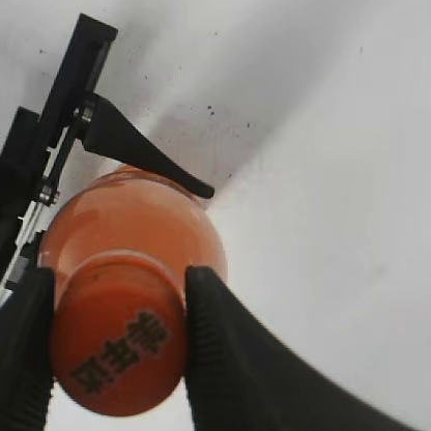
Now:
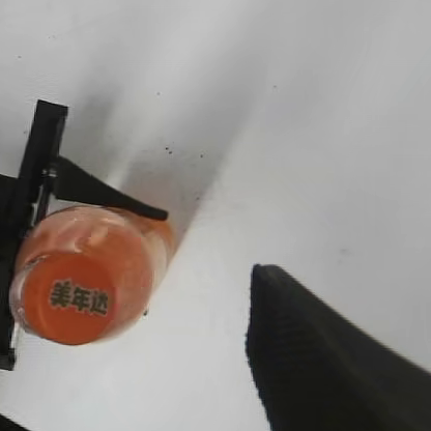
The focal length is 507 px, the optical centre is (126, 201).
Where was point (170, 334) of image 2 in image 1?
hidden
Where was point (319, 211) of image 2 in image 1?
[367, 217]
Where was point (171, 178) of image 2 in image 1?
[206, 144]
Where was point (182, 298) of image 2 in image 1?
hidden
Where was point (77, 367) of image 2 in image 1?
hidden
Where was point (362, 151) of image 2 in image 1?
out of view
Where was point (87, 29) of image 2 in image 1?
out of view
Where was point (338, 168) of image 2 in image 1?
[401, 172]
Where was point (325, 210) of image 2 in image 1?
[374, 218]
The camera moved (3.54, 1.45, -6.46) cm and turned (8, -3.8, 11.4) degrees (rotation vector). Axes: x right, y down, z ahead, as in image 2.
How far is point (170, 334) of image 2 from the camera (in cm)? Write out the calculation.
Match in image 1: hidden, so can't triangulate
Depth ≈ 39.3 cm
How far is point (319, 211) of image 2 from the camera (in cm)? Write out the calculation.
Match in image 1: (367, 217)
Lens distortion: small
Corrected for the turn = (367, 217) rotated by (-8, 3.8, -11.4) degrees = (417, 236)
Shift in x = 417 - 319 = 98 px
Pixels from centre = 417 - 126 = 291 px
Depth = (focal length * move right - pixels from centre * move ahead) / shift = (507 * 3.54 - 291 * (-6.46)) / 98 = (1794.78 - (-1879.86)) / 98 = 3674.64 / 98 = 37.5 cm
